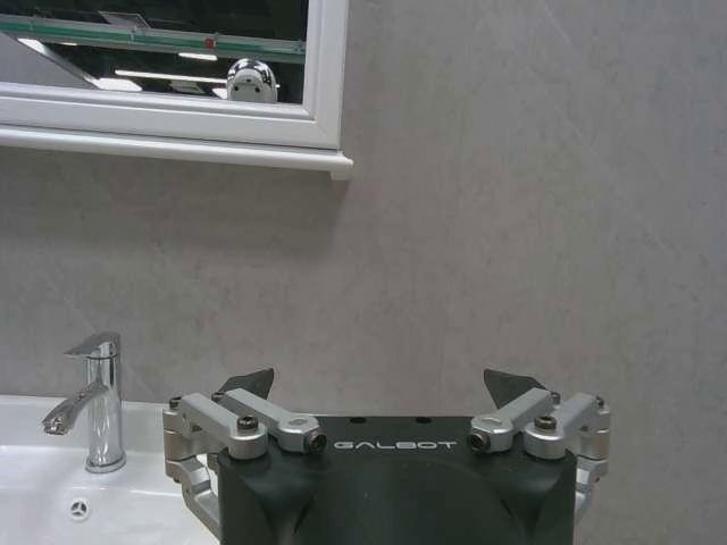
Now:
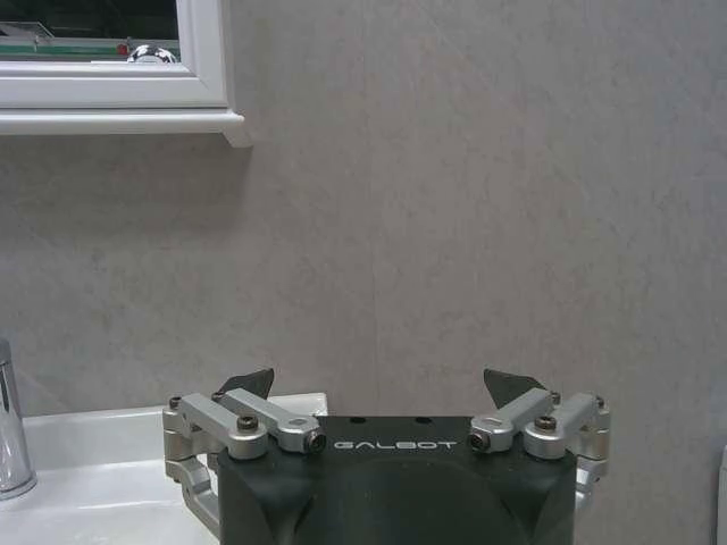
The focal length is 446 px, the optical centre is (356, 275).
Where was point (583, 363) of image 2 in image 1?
[645, 427]
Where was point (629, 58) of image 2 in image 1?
out of view
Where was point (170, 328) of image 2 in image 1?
[254, 339]
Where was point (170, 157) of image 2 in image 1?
[274, 183]
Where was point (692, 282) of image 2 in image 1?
out of view
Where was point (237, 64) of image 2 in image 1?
[346, 102]
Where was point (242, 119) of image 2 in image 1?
[351, 163]
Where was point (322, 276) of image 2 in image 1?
[398, 308]
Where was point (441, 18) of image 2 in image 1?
[545, 74]
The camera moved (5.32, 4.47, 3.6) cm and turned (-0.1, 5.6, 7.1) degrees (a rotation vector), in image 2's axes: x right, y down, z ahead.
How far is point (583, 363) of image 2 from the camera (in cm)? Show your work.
In image 1: (645, 427)
Lens distortion: small
With the camera's turn undone = (645, 427) rotated by (0.1, -5.6, -7.1) degrees = (602, 385)
Parallax in y = 385 - 363 = 22 px
Pixels from centre = 385 - 275 = 110 px
Depth = (focal length * move down - pixels from centre * move ahead) / parallax = (446 * 4.47 - 110 * 3.6) / 22 = (1993.62 - 396) / 22 = 1597.62 / 22 = 72.6 cm
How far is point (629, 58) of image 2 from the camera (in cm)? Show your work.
In image 1: out of view, so can't triangulate
Depth ≈ 67.5 cm
